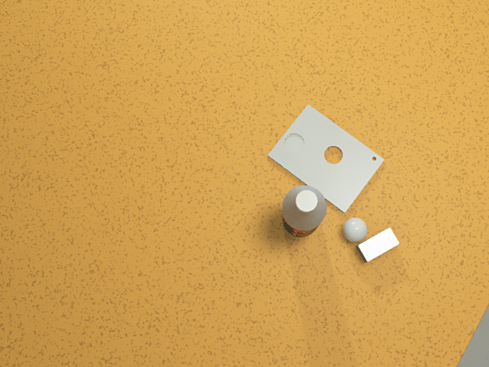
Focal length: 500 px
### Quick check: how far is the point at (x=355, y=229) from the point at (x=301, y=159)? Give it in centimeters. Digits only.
16.5

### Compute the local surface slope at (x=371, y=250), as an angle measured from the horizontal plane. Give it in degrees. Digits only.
0

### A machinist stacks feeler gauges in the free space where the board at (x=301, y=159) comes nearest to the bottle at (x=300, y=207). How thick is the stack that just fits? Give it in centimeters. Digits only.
2.2

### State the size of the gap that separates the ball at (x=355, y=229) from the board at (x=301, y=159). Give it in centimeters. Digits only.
1.7

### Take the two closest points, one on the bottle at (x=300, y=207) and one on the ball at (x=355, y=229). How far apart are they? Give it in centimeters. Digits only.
4.3

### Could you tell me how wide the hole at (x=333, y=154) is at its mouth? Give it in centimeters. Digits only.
3.5

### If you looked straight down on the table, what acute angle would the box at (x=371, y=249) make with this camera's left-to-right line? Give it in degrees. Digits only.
28

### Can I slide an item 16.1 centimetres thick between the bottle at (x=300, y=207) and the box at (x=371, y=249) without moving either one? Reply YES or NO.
NO.

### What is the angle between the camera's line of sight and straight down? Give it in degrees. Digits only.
11

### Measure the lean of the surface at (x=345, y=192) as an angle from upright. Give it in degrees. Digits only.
90

